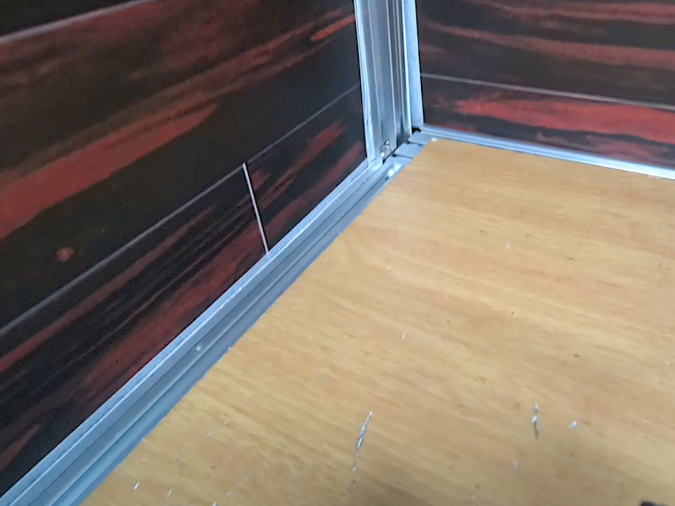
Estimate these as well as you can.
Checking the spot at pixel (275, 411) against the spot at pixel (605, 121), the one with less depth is the spot at pixel (275, 411).
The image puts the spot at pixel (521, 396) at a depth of 0.220 meters.
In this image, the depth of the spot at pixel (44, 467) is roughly 0.273 meters.
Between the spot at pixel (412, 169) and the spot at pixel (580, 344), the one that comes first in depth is the spot at pixel (580, 344).
